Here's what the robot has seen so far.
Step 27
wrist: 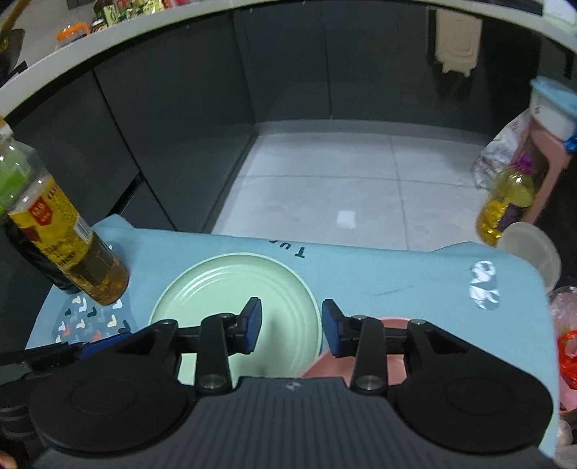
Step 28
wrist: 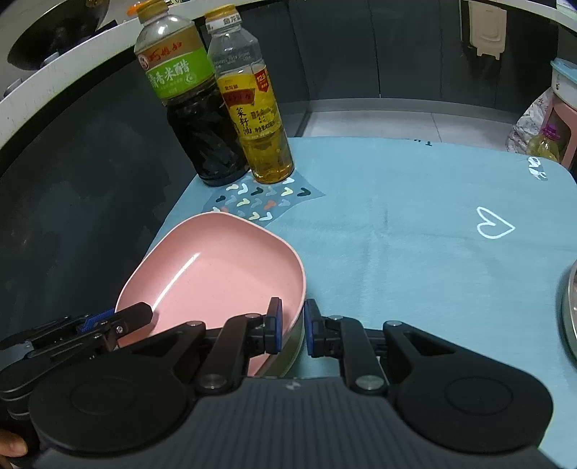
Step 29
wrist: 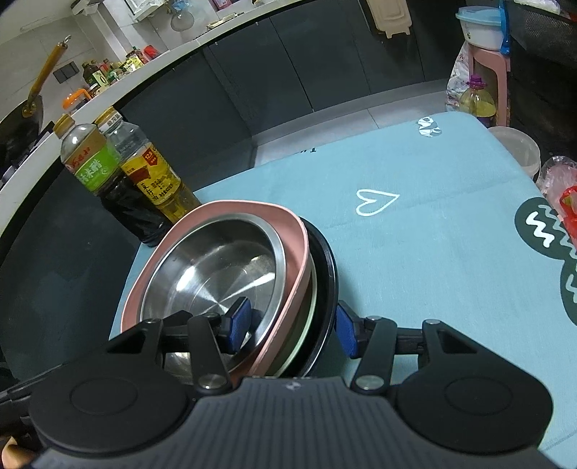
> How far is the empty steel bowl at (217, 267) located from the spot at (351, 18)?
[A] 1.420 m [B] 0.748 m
[A] 1.420 m
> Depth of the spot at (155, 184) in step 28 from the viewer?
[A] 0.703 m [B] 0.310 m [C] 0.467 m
[C] 0.467 m
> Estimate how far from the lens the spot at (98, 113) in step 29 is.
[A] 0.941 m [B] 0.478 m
[B] 0.478 m
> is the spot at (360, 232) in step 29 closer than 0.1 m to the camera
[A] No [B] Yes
[A] No
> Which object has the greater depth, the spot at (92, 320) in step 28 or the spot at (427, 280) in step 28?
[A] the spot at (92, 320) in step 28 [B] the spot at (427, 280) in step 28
[B] the spot at (427, 280) in step 28
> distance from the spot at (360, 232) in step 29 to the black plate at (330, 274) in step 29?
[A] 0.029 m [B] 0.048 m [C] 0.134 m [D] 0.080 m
[C] 0.134 m
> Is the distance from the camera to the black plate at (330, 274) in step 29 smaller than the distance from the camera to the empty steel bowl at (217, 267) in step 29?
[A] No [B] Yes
[B] Yes
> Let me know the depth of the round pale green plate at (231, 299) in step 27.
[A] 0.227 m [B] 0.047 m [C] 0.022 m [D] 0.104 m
[A] 0.227 m
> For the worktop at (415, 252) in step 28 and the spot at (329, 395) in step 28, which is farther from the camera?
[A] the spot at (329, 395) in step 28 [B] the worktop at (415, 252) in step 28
[B] the worktop at (415, 252) in step 28
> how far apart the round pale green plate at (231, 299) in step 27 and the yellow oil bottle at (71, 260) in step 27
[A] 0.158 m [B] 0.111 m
[A] 0.158 m
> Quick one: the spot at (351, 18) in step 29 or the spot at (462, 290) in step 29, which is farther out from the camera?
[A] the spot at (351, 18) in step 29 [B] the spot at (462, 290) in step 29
[A] the spot at (351, 18) in step 29
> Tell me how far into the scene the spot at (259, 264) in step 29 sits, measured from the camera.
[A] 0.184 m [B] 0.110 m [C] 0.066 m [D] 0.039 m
[A] 0.184 m
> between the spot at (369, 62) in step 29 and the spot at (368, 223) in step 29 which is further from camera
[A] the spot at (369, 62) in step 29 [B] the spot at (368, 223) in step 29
[A] the spot at (369, 62) in step 29
